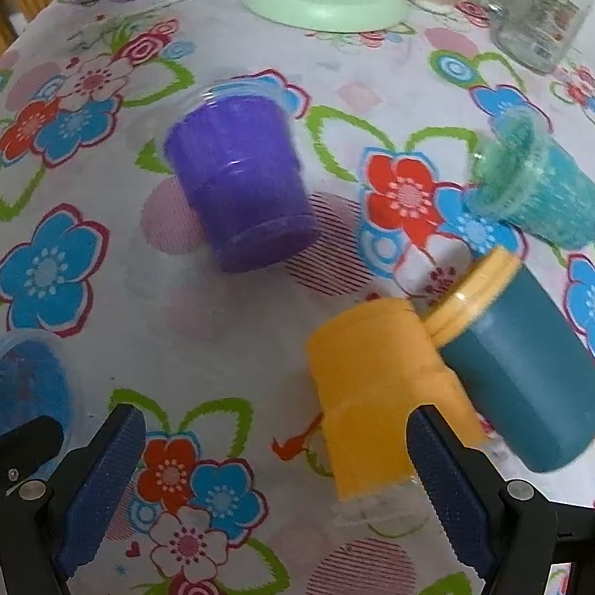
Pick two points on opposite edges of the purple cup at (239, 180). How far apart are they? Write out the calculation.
Real size ≈ 5.6 cm
Edge pixels: (190, 205), (295, 154)
Size in pixels = √((295 − 190)² + (205 − 154)²) = 117 px
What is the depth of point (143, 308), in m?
0.21
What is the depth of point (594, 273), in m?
0.21
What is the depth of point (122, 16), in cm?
30.2
